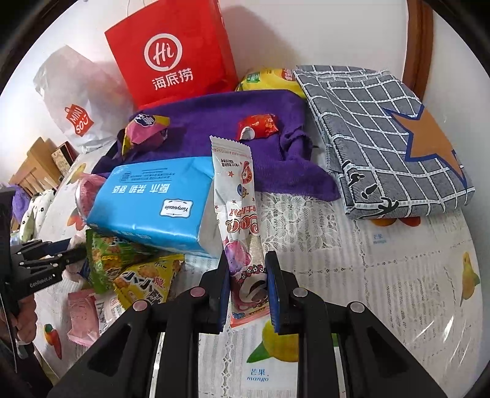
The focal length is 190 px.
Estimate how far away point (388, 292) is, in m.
0.13
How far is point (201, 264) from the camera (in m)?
0.17
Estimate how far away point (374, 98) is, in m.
0.25
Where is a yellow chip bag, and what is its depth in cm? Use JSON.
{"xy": [147, 281], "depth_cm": 12.9}
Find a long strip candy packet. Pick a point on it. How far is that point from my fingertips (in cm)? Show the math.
Where the fingertips would meet: at (250, 260), depth ≈ 12.9 cm
Long strip candy packet: at (235, 208), depth ≈ 9.7 cm
Forward = object depth − fingertip depth = 9.7 − 12.9 = -3.2 cm
Right of the fingertips ≈ -0.8 cm
Down from the fingertips ≈ -3.7 cm
Distance = √(forward² + right² + down²) = √((-3.2)² + (-0.8)² + (-3.7)²) = 5.0 cm
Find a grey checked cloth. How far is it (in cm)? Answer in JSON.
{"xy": [351, 103], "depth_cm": 25.3}
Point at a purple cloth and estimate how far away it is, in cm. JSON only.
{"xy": [283, 167], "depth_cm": 18.1}
